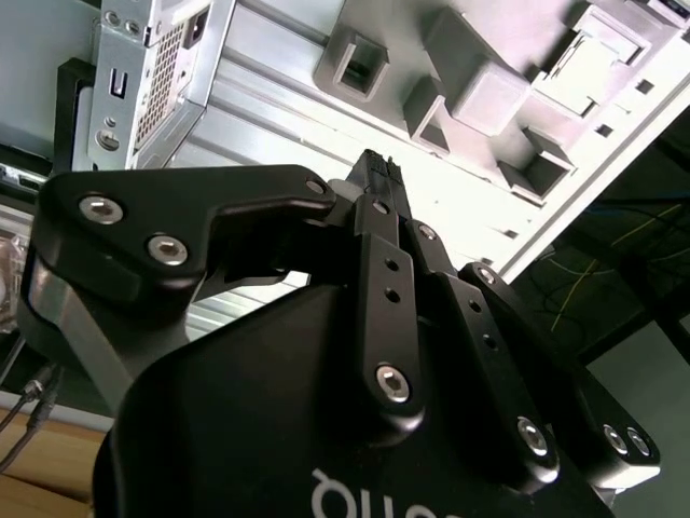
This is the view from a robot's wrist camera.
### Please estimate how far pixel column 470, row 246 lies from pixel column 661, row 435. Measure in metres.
1.589

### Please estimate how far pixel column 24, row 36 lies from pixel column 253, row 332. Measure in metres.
0.175

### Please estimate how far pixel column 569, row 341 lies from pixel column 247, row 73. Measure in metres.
1.829

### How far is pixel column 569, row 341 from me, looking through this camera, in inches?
69.5

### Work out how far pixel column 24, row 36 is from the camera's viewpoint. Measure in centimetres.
16.7

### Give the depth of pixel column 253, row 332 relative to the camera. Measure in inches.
2.9

